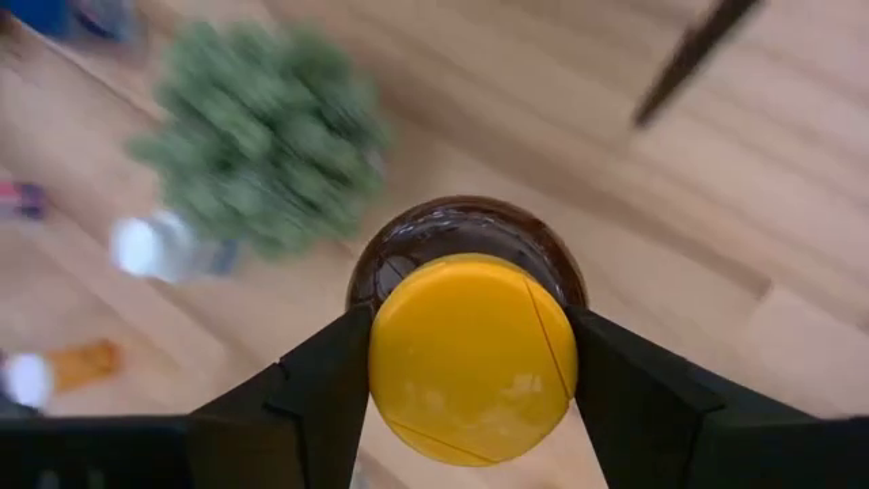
Comparing the real sizes of the plant and the yellow cap at pixel column 471, row 357, the larger is the plant.
For the white bottle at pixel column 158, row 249 to get to the yellow cap at pixel column 471, row 357, it must be dragged across the image to the right.
direction to move the yellow cap at pixel column 471, row 357 to reach the plant, left or right: left
Vertical direction in the photo, the white bottle to the plant: up.
the on-screen vertical direction for getting the white bottle to the yellow cap at pixel column 471, row 357 is down
